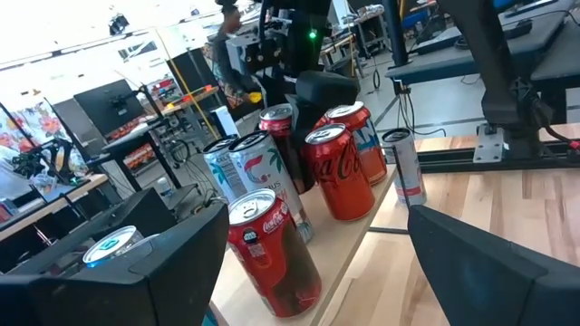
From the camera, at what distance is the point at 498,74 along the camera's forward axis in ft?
1.626

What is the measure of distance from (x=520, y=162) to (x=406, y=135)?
9.68 inches

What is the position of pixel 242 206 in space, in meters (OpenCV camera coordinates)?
(-0.048, 0.038, 0.279)

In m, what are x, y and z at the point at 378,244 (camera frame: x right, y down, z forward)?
(0.161, 0.147, 0.549)

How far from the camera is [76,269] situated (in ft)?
8.003

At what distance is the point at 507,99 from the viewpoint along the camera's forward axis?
0.515m

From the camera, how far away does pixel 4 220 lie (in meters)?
2.073

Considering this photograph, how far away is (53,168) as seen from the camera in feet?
8.154

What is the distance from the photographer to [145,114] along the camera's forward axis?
128.31 inches

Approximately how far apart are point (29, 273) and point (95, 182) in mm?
787

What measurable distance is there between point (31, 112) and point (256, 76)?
448.3cm

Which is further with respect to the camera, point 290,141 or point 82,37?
point 82,37

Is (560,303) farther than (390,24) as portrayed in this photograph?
No

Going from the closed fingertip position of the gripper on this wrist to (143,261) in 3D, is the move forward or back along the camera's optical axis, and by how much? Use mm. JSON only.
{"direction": "back", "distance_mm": 46}

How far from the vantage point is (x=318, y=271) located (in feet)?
1.118

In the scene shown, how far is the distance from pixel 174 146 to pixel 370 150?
12.143 feet

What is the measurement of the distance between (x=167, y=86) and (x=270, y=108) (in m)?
5.057

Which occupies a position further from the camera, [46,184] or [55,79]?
[55,79]

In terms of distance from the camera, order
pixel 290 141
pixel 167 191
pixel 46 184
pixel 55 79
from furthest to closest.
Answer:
1. pixel 55 79
2. pixel 167 191
3. pixel 46 184
4. pixel 290 141

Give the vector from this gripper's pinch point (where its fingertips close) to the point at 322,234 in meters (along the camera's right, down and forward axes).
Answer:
(0.030, 0.074, 0.287)

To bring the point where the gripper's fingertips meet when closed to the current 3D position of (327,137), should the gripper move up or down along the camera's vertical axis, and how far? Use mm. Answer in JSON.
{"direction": "up", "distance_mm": 54}

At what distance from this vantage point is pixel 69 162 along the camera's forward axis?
2593 mm

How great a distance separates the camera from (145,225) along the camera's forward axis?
7.466 feet

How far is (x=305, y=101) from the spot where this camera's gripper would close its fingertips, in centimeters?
24.2

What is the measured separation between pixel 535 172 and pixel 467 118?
8.005ft

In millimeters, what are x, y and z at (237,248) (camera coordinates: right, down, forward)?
(-48, 73, 259)

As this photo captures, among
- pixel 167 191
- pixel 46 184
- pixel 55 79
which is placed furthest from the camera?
pixel 55 79
